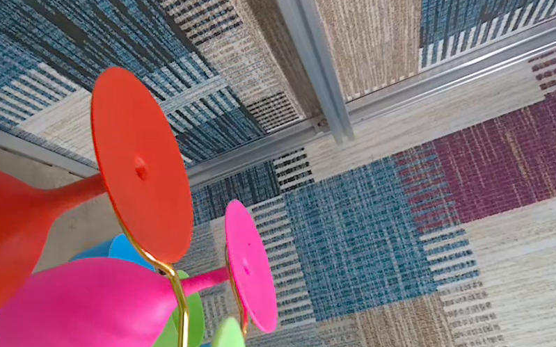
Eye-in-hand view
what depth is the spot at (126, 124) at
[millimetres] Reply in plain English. The camera is separated from the spot at (126, 124) by 179mm.
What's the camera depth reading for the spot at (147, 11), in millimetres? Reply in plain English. Measured from the camera, the spot at (147, 11) is 483mm away.
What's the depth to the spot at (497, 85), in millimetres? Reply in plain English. Seen from the camera, the spot at (497, 85) lies at a depth of 803mm.
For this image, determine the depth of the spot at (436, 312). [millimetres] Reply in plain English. The z-distance from the camera to the spot at (436, 312) is 747mm.
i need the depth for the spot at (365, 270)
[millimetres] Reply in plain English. The camera is separated from the spot at (365, 270) by 788mm.
